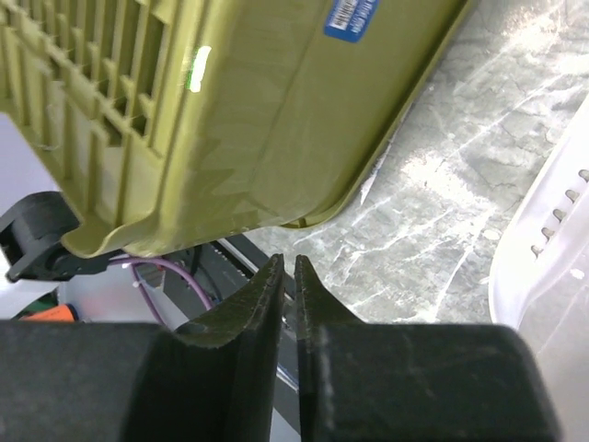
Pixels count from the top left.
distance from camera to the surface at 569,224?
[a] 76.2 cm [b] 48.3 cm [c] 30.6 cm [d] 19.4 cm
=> [d] 19.4 cm
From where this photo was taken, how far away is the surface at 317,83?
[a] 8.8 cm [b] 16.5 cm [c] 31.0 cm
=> [b] 16.5 cm
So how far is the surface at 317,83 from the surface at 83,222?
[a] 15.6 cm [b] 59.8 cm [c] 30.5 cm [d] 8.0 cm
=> [a] 15.6 cm
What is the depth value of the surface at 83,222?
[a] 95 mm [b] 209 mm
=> [b] 209 mm
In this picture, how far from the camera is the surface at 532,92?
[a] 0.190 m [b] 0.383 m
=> [a] 0.190 m
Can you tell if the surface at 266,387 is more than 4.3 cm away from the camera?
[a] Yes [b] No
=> [a] Yes
